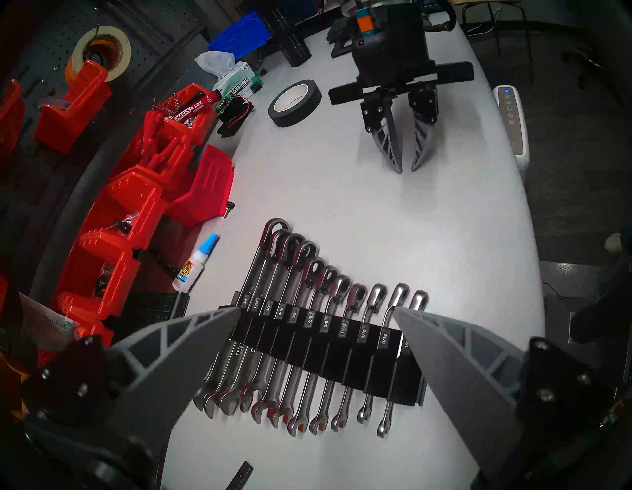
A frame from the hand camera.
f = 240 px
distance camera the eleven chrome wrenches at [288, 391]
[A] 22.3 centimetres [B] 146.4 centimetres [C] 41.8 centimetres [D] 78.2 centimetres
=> [A] 22.3 centimetres
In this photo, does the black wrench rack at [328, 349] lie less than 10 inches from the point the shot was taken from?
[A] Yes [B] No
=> [A] Yes
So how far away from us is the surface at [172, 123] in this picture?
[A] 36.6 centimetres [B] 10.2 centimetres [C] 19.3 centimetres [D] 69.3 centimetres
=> [A] 36.6 centimetres
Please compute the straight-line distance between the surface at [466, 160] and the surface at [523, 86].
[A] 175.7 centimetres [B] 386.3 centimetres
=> [A] 175.7 centimetres
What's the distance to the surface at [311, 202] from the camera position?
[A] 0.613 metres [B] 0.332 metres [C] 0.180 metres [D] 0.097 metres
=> [B] 0.332 metres
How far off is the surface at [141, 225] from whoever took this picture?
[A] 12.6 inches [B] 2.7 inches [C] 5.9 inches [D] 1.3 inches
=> [A] 12.6 inches
